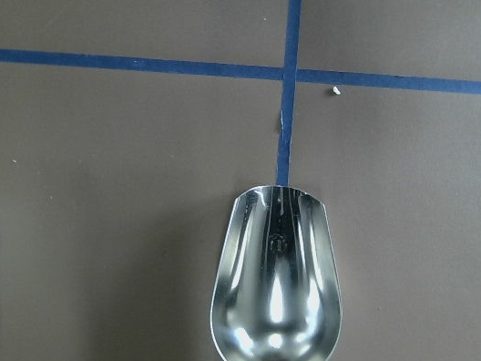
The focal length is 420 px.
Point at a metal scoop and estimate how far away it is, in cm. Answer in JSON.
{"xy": [275, 291], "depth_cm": 32.3}
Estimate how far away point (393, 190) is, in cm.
34.8
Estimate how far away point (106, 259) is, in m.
0.345
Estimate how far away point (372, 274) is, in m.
0.352
